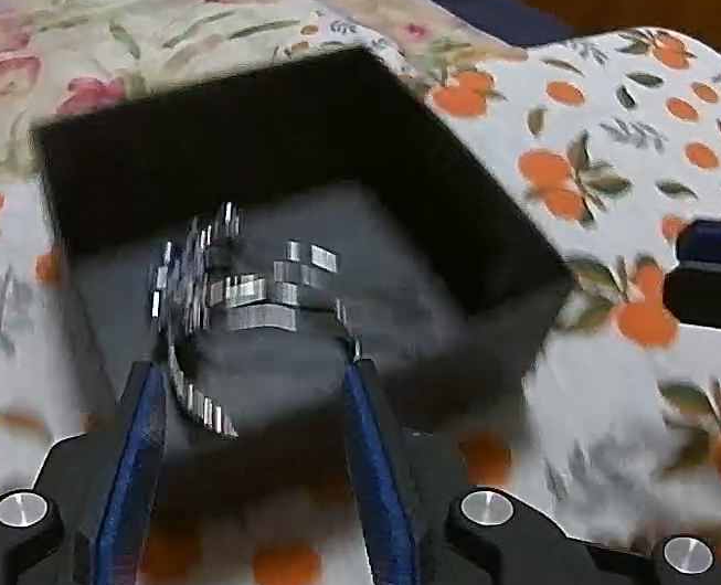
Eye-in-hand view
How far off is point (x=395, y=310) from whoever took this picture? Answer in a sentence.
From where the picture was taken, point (x=395, y=310) is about 23.8 cm away.

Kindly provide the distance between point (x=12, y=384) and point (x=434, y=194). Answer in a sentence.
The distance separating point (x=12, y=384) and point (x=434, y=194) is roughly 15.7 cm.

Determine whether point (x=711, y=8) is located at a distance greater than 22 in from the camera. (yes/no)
yes

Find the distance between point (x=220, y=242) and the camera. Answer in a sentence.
Measured from the camera, point (x=220, y=242) is 23.7 cm away.

